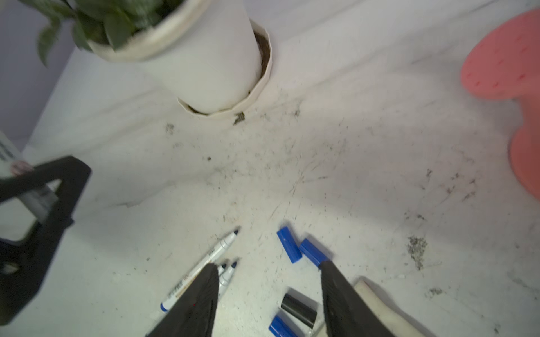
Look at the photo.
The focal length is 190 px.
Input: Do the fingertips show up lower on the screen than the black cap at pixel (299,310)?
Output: No
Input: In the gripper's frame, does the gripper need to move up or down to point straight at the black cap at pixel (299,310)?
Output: Down
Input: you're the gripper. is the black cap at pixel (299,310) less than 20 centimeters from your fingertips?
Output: Yes
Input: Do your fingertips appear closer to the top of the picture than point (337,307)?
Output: Yes
